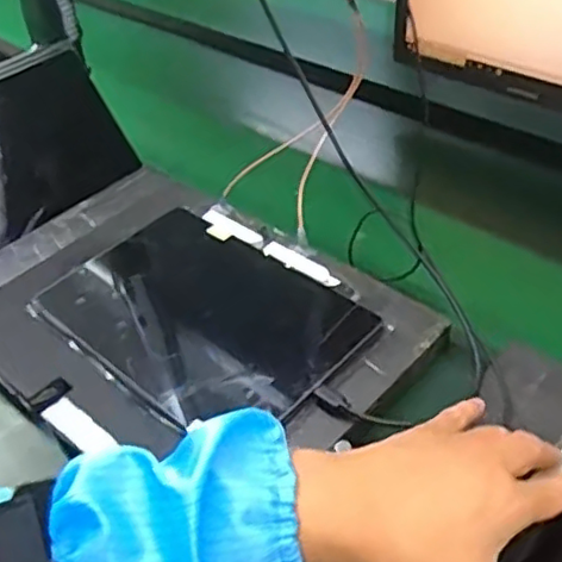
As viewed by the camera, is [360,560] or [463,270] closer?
[360,560]

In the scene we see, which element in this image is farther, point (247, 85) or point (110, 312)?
point (247, 85)

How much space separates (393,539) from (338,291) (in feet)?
0.903

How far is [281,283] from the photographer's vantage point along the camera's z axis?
1.985ft

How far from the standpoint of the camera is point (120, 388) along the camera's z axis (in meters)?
0.539

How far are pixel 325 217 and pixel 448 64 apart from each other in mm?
276

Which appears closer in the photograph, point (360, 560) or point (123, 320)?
point (360, 560)

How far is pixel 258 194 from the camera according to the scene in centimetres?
87.7

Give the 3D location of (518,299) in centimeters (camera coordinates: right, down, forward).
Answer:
(20.8, 1.5, 62.7)

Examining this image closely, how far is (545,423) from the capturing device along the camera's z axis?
0.498 m

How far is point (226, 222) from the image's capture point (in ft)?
2.166

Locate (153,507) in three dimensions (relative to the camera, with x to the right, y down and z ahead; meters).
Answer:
(-0.059, 0.103, 0.341)

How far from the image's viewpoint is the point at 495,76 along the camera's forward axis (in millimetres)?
801

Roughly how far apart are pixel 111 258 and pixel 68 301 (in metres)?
0.055

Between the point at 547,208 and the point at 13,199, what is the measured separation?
56.4cm

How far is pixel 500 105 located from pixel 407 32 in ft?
0.468

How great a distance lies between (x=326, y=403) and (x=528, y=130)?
1.574 ft

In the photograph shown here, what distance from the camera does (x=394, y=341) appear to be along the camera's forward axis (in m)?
0.550

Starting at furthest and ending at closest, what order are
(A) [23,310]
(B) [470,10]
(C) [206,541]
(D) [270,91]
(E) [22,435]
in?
(D) [270,91], (B) [470,10], (A) [23,310], (E) [22,435], (C) [206,541]

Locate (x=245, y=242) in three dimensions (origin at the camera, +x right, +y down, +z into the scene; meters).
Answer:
(-0.031, -0.036, 0.643)

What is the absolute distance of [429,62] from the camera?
2.861 ft

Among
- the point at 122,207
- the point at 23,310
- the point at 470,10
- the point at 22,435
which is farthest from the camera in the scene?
the point at 470,10

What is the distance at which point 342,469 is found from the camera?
0.374 metres
